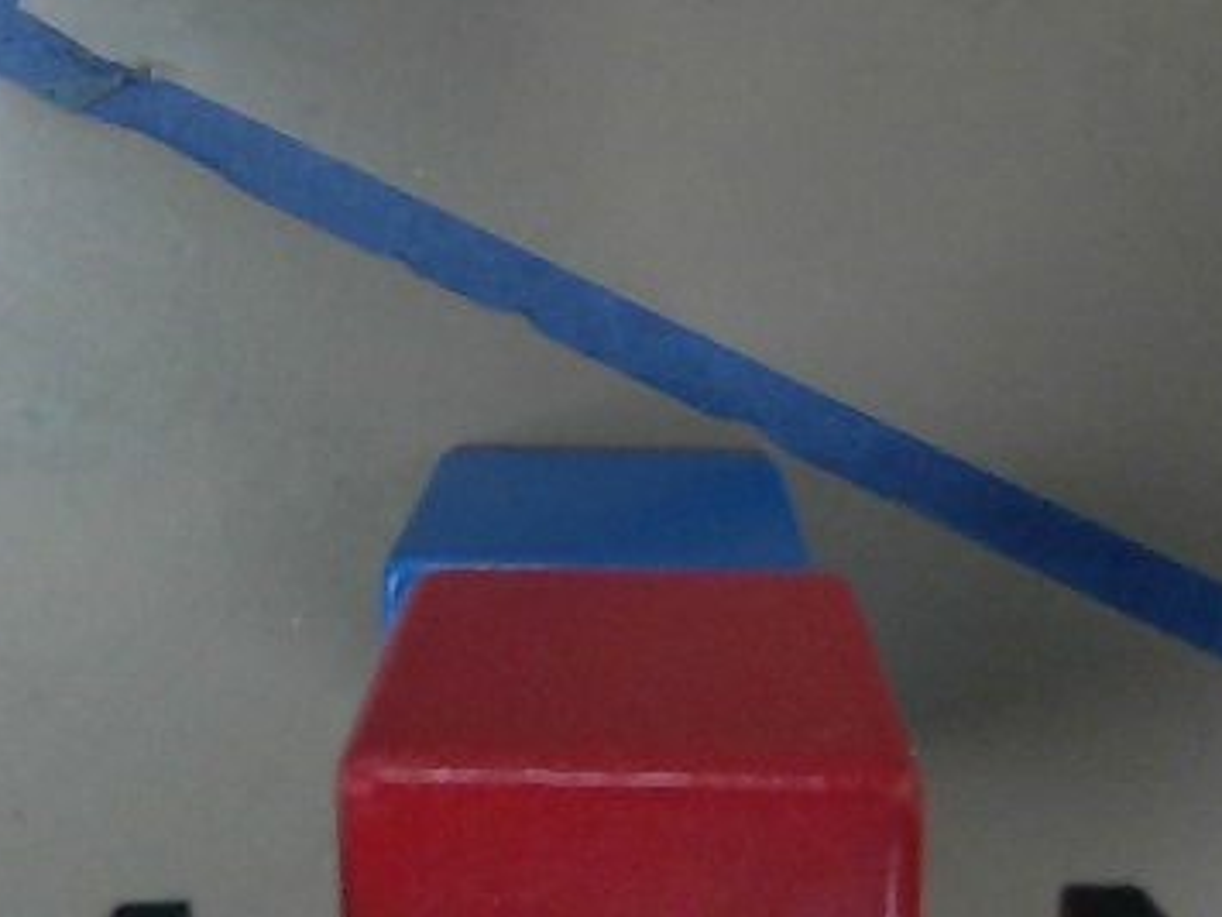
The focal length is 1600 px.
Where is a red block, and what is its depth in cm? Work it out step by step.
Position in the image: (636, 801)
Endpoints: (344, 882), (918, 882)
Apparent size = 918 - 344 = 574 px
True size ≈ 4.7 cm
Distance = focal length × true size / apparent size = 1600 × 4.7 / 574 = 13.1 cm
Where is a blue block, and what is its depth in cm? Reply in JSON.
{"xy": [506, 506], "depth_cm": 19.9}
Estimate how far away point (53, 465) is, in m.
0.234
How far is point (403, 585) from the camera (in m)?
0.180
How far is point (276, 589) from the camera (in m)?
0.235
